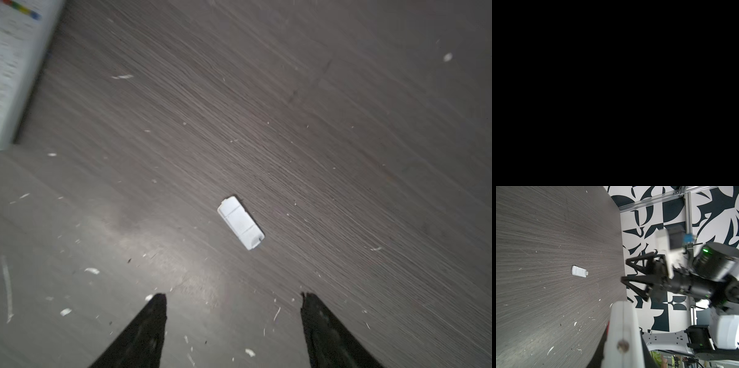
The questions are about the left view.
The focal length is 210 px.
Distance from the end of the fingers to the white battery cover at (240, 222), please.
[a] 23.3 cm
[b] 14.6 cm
[b]
